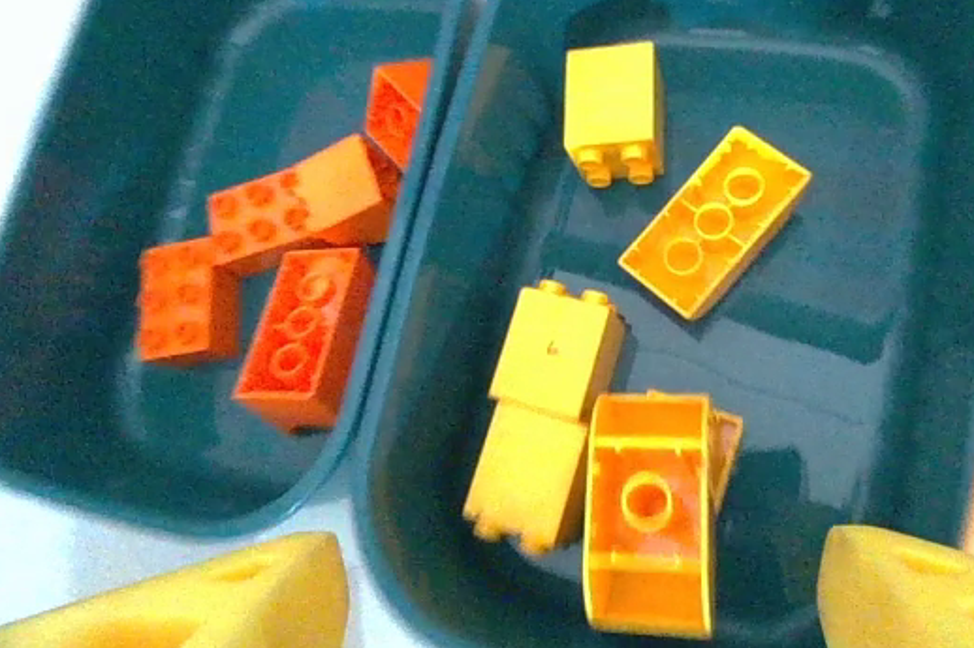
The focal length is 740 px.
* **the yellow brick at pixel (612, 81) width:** 1.3 inches.
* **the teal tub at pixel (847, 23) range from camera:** 10.4 inches.
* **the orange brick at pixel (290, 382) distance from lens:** 10.3 inches.
